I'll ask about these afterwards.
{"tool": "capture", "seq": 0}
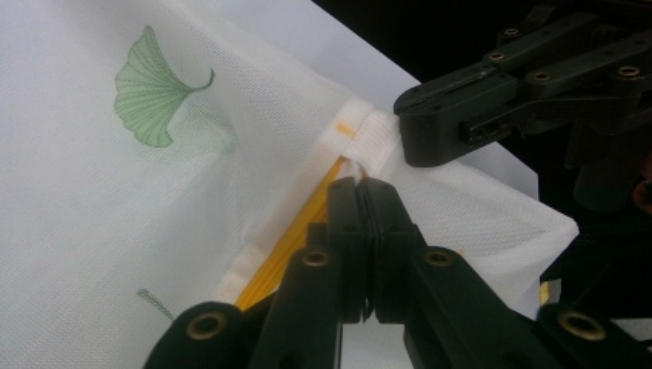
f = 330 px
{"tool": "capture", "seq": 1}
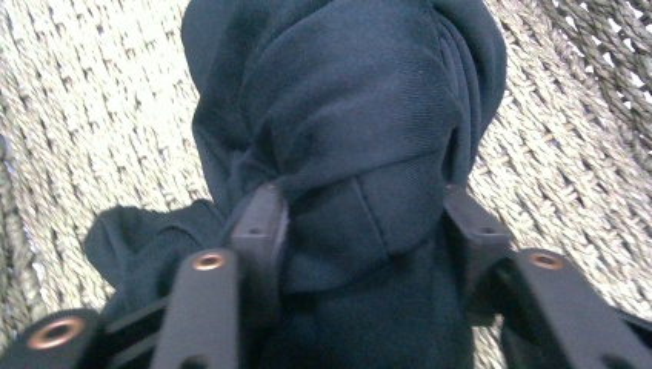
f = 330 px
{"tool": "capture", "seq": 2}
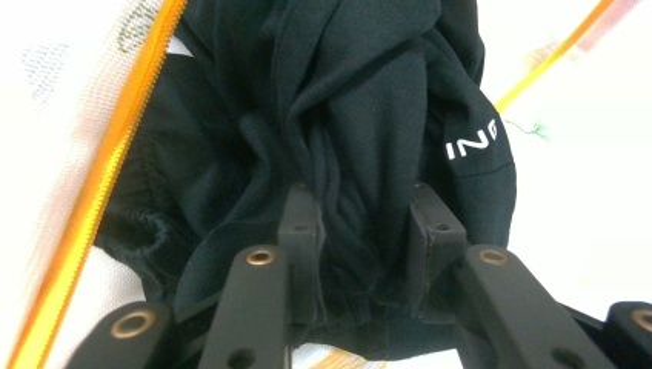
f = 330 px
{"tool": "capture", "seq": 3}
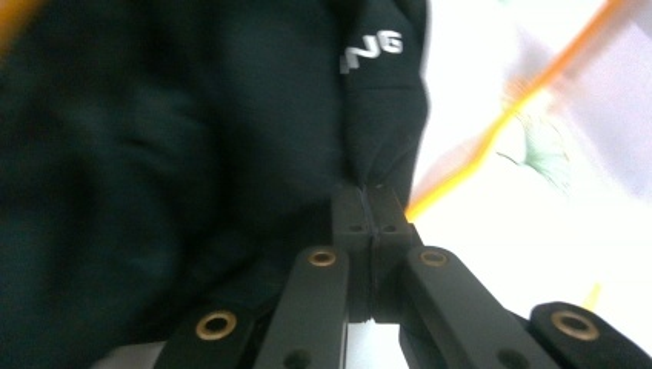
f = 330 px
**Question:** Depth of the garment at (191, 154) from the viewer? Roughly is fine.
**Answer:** The camera is 9 centimetres from the garment at (191, 154).

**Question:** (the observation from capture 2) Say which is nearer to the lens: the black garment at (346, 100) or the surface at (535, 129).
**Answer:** That's the black garment at (346, 100).

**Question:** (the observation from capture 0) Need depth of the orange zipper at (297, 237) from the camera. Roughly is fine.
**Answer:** The camera is 12 centimetres from the orange zipper at (297, 237).

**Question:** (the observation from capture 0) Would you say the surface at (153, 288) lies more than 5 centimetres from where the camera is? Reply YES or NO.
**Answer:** YES

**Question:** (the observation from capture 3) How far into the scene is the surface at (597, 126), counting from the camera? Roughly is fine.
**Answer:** About 20 centimetres.

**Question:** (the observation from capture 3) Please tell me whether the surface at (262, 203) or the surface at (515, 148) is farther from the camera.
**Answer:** That would be the surface at (515, 148).

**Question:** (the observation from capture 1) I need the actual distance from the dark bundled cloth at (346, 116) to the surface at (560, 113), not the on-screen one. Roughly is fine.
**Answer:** roughly 12 centimetres

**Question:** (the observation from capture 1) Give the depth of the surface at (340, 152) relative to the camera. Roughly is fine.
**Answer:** Its depth is about 7 centimetres.

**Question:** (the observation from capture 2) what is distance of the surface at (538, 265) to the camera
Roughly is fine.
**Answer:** Estimated at 15 centimetres.

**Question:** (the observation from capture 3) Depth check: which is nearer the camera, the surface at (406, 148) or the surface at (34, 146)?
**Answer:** Looks like the surface at (34, 146).

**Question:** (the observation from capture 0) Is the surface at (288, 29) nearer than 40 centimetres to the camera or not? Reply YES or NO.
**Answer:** YES

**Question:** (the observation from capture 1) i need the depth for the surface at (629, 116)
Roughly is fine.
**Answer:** It's about 14 centimetres away.

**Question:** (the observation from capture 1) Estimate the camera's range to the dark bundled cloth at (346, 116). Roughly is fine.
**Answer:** That's 7 centimetres.

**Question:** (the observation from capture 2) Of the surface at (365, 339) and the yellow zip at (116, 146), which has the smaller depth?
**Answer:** the yellow zip at (116, 146)

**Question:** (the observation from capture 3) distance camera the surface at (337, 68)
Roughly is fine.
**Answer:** Around 11 centimetres.

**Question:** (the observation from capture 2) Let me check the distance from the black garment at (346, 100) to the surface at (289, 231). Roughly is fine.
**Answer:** Roughly 3 centimetres.

